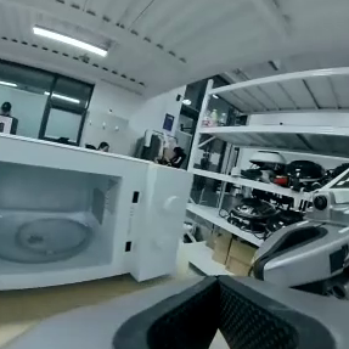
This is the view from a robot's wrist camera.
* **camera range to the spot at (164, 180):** 38 cm
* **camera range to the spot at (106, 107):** 463 cm
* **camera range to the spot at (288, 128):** 116 cm
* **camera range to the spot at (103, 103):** 460 cm
